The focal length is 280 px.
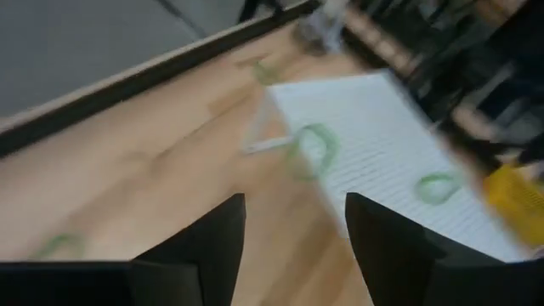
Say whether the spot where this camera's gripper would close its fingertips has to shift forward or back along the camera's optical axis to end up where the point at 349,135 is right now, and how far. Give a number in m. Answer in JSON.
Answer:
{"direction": "forward", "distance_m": 0.211}

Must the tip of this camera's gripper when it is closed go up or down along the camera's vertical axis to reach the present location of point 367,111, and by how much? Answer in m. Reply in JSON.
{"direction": "up", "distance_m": 0.076}

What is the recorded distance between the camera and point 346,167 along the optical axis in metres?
0.294

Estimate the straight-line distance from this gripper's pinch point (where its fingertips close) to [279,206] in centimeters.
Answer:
29.2

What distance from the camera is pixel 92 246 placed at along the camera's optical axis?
29.0cm

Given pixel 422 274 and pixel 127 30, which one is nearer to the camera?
pixel 422 274

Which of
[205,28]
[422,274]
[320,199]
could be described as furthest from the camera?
[205,28]

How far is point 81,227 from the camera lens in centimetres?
29.4

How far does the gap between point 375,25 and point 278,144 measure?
0.560m

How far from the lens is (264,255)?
354 mm

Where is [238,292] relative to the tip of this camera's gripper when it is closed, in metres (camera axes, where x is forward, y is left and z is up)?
(0.211, 0.052, -0.142)

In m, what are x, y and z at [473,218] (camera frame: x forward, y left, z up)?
(0.323, -0.236, -0.074)

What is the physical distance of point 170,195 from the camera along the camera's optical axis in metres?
0.347

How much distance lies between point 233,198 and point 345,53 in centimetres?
64.3

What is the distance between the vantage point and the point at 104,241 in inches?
11.66

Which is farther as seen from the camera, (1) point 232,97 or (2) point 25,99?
(2) point 25,99

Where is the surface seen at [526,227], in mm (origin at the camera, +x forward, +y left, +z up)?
(554, -513, -146)

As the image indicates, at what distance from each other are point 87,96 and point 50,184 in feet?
0.402

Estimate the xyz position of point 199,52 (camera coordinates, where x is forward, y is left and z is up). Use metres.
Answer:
(0.476, 0.129, 0.179)

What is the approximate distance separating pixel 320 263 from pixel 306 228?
1.98 inches

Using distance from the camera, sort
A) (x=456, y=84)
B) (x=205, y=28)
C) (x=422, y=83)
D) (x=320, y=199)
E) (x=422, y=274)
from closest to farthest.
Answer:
(x=422, y=274)
(x=320, y=199)
(x=456, y=84)
(x=422, y=83)
(x=205, y=28)

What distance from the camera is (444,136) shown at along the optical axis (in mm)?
639

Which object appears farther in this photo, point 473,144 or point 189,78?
point 473,144

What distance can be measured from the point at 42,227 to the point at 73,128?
0.124m

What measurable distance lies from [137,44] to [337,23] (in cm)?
124.4

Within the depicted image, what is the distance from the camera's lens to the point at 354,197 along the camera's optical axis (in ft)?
0.333

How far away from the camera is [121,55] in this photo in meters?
1.371
